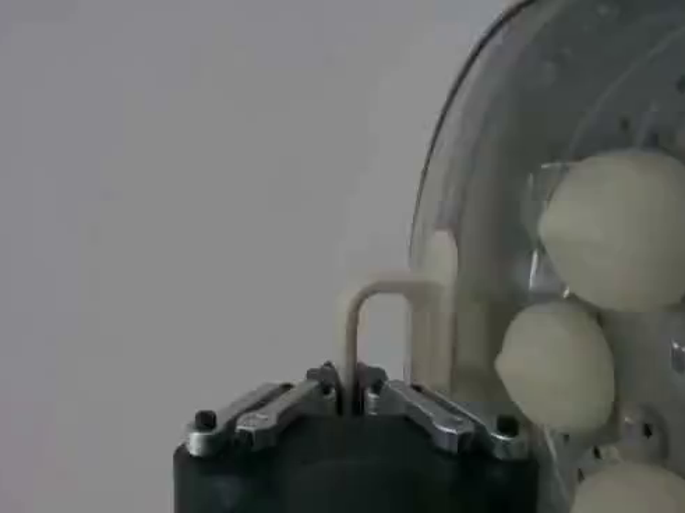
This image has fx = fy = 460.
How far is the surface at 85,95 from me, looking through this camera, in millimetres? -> 427 millimetres
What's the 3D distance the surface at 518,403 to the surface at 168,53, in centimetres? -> 42.7 centimetres
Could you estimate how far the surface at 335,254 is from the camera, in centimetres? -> 50.5 centimetres
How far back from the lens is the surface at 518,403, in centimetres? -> 26.7 centimetres
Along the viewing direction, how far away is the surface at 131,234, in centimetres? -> 45.2 centimetres
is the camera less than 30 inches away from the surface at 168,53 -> yes
